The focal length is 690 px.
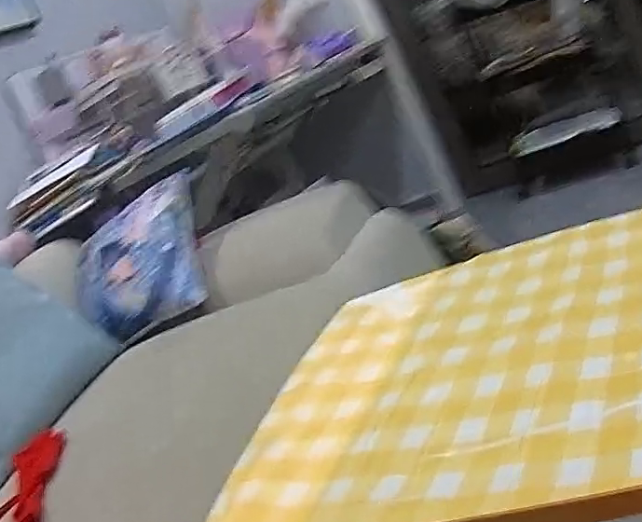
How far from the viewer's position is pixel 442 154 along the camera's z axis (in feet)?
8.573

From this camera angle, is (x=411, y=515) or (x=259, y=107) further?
(x=259, y=107)

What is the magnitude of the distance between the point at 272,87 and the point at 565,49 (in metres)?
1.060

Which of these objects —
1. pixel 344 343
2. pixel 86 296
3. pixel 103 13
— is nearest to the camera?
pixel 344 343

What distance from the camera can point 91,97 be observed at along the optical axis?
1.913 m

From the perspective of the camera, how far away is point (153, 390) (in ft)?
3.476

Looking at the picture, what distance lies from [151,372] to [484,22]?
5.614 feet

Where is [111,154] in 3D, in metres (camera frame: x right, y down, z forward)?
(-0.542, -0.284, 1.735)

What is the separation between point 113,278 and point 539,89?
5.779 ft

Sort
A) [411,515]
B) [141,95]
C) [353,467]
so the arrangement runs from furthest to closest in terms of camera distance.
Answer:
[141,95]
[353,467]
[411,515]

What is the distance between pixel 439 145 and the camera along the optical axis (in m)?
2.608

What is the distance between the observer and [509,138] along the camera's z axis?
258.0cm

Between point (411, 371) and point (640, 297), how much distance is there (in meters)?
0.247

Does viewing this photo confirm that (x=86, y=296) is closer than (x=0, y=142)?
Yes

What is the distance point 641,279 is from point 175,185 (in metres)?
1.043

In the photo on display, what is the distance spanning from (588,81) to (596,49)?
0.968 ft

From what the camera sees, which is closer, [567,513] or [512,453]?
[567,513]

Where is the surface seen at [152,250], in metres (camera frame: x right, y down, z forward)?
(-0.339, -0.028, 1.377)

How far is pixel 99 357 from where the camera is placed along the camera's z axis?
1.286 m

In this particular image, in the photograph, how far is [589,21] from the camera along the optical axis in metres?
2.274

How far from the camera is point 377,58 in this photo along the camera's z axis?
233.7cm

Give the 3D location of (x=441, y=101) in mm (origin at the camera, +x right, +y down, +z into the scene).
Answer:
(440, -617, 2595)

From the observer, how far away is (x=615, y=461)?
17.51 inches
